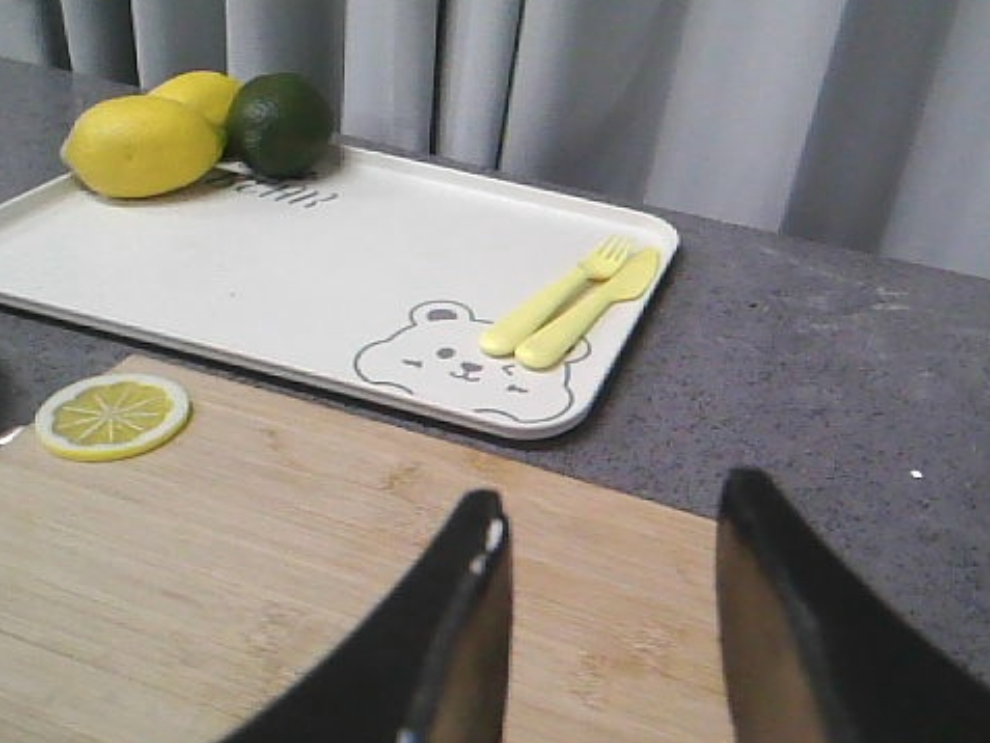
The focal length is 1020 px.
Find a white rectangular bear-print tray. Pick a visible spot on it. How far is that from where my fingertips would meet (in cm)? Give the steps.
Where the fingertips would meet: pixel (629, 558), depth ≈ 11.7 cm
White rectangular bear-print tray: pixel (353, 279), depth ≈ 59.3 cm
Ahead = object depth − fingertip depth = 59.3 − 11.7 = 47.6 cm
Right of the fingertips ≈ -14.8 cm
Down from the fingertips ≈ -3.1 cm
Total distance = √(ahead² + right² + down²) = √(47.6² + (-14.8)² + (-3.1)²) = 49.9 cm
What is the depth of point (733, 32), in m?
0.723
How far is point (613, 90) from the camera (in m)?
0.767
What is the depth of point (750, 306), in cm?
62.7
